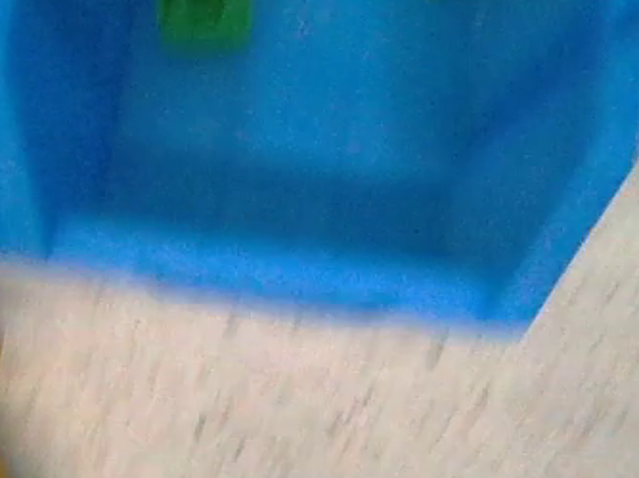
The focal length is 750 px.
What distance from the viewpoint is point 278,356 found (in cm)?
26.7

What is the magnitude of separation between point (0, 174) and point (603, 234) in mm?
210

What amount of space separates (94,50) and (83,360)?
0.348 ft

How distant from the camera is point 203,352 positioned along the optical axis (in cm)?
26.5

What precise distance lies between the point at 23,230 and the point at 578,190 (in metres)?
0.142

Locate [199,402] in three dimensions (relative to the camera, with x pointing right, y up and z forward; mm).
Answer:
(-43, -59, 261)

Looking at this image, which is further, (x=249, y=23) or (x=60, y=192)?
(x=249, y=23)

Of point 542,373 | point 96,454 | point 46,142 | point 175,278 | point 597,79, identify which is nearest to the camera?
point 597,79

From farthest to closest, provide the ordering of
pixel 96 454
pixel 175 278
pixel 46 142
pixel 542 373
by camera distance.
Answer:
pixel 542 373 → pixel 96 454 → pixel 175 278 → pixel 46 142

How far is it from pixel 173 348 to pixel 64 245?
2.73 inches

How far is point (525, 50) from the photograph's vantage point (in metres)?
0.231

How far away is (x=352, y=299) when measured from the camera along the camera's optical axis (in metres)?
0.223

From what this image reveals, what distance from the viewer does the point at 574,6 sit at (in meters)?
0.199

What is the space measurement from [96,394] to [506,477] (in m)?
0.149

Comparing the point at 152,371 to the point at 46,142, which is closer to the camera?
the point at 46,142

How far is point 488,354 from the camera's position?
27.4 centimetres

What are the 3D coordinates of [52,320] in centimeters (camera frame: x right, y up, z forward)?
(-9.7, -2.9, 26.2)

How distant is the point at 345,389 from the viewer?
267 millimetres

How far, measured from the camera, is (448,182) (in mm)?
280

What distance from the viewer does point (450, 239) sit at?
271 mm

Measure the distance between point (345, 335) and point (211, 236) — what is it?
0.249ft

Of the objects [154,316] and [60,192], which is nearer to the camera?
[60,192]

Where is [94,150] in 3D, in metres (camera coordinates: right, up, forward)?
(-0.075, 0.030, 0.248)
